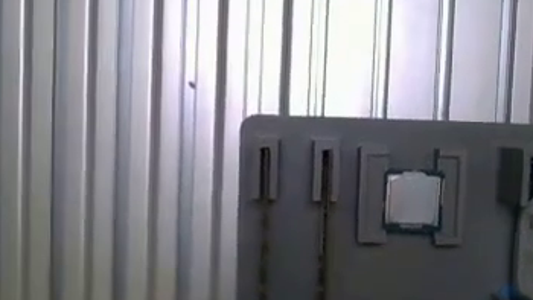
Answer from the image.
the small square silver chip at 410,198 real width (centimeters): 3
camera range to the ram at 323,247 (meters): 0.37
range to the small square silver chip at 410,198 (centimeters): 36
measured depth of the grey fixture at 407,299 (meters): 0.38
